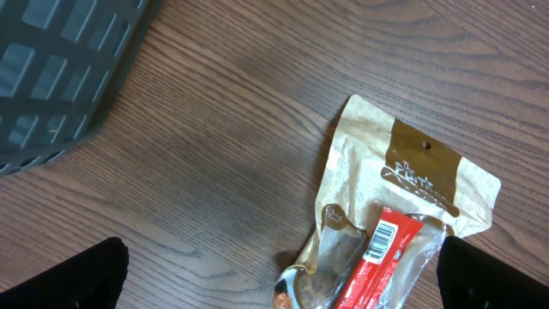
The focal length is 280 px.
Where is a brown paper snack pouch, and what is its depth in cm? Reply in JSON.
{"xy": [393, 170], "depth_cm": 21.2}
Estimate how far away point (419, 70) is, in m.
0.239
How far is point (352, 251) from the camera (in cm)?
23.3
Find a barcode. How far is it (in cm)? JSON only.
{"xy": [386, 230], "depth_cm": 20.3}
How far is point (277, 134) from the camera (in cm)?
24.6
